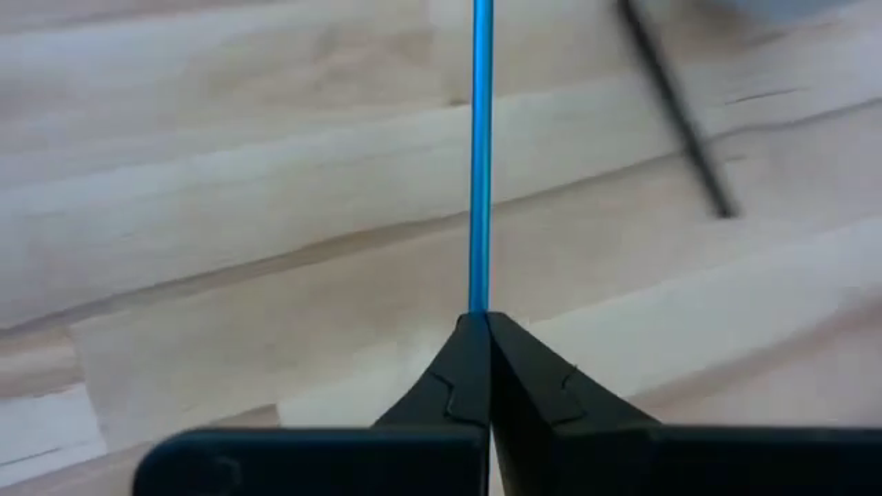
Measured from the camera, the blue-handled paintbrush at <480, 152> is 102 millimeters away.
In the plane at right angles to the fingers, the tool must move to align with the blue-handled paintbrush at <480, 152> by 2 millimeters left and 42 millimeters up.
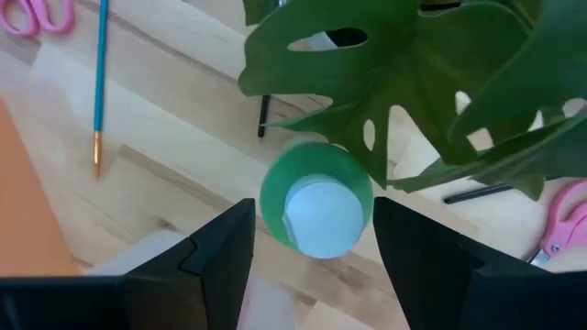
Measured from the camera, the leafy plant at <440, 82> is 88 millimeters away.
In the plane at right angles to the fingers, the tool must move to align with the leafy plant at <440, 82> by 34 millimeters right and 47 millimeters up.
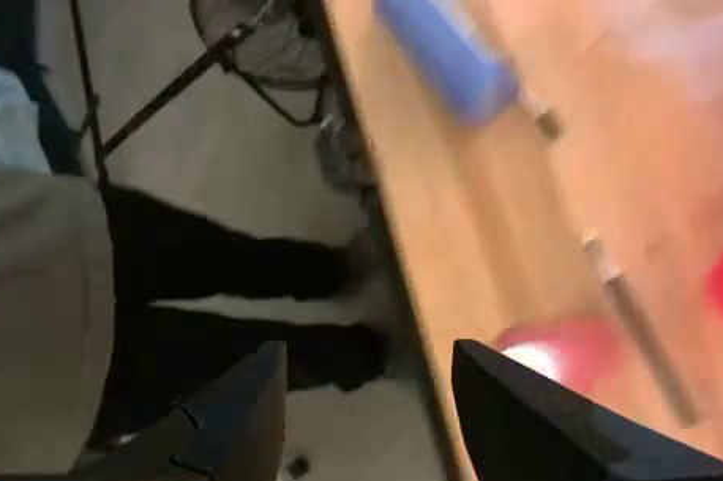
Measured from the camera, the pink bottle at <546, 355> is 248 millimeters away.
